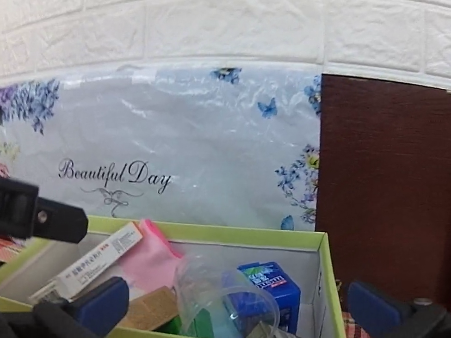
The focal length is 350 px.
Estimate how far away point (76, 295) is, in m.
0.234
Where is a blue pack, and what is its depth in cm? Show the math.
Location: (268, 275)
Edges: (257, 262), (297, 319)
Span in the image = sqrt((297 - 257)^2 + (319 - 262)^2) = 70 px
Physical span ≈ 6.1 cm
Distance from the camera = focal length * physical span / span in the image = 350 * 6.1 / 70 = 30.5 cm
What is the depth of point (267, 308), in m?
0.258
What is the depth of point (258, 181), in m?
0.341
